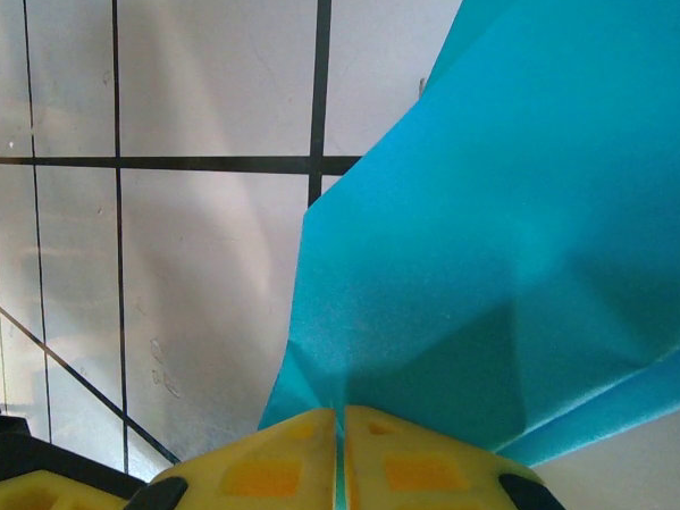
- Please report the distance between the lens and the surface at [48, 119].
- 207 mm.
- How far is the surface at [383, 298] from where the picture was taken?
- 80 mm.
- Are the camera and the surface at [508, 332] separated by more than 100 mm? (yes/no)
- No.
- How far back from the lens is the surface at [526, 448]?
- 70 mm.
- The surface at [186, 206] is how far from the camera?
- 133 mm.
